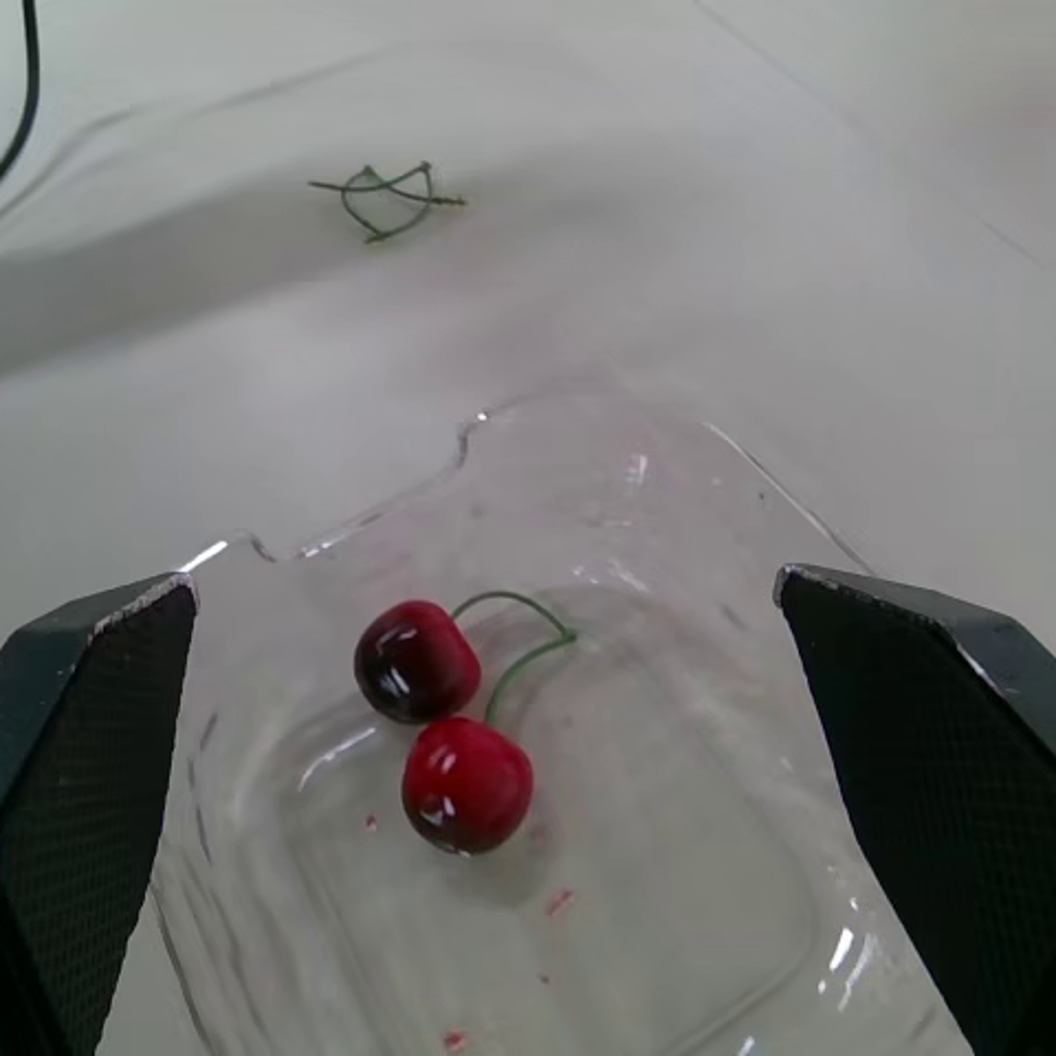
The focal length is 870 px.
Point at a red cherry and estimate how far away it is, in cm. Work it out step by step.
Location: (467, 779)
Opposite edges: (411, 752), (519, 824)
Size in the image = sqrt((519 - 411)^2 + (824 - 752)^2) = 130 px
Actual size: about 3.1 cm
Depth = focal length * actual size / size in the image = 870 * 3.1 / 130 = 20.7 cm
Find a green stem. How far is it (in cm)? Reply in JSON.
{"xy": [491, 595], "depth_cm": 24.9}
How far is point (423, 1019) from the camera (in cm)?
19.7
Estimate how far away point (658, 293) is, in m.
0.312
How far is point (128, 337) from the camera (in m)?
0.327
